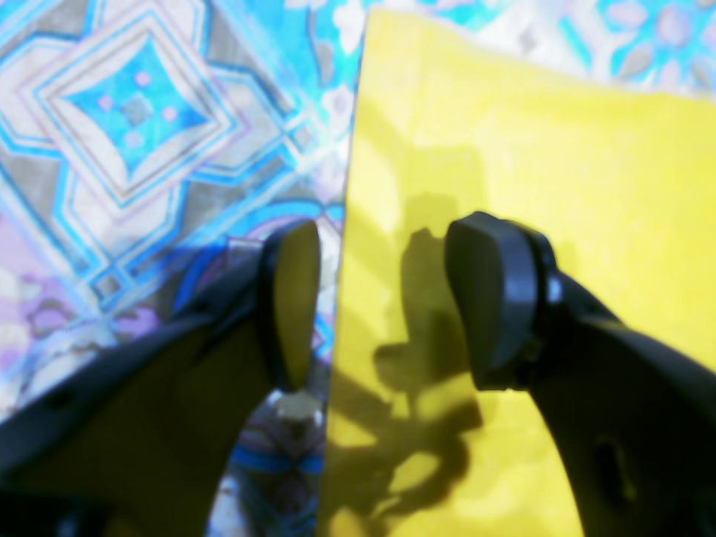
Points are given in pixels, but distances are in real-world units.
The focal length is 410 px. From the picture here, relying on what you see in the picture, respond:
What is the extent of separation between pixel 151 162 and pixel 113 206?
0.059 feet

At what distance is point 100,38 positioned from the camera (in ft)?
0.448

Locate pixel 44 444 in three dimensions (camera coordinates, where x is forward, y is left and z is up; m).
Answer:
(0.053, 0.037, -0.021)

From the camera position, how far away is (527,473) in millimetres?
139

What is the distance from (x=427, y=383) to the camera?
13.8 centimetres

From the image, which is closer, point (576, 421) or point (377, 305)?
point (576, 421)

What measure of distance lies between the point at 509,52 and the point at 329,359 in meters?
0.126

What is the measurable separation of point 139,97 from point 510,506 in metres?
0.186

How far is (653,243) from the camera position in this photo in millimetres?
139

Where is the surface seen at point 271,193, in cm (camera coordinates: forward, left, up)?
(13.7, 2.8, 2.4)

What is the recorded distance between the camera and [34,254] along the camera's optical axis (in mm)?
137

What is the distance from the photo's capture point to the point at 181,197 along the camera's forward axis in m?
0.137

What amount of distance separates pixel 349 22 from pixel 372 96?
2.6cm

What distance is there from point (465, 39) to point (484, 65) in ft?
0.037

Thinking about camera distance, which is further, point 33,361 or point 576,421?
point 33,361

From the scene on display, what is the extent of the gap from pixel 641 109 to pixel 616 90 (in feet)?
0.038

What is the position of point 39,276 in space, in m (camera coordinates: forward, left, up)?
(0.138, 0.098, -0.003)

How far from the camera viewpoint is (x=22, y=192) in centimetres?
13.7

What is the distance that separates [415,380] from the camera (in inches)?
5.42

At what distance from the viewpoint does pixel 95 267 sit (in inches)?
5.42

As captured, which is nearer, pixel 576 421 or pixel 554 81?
pixel 576 421
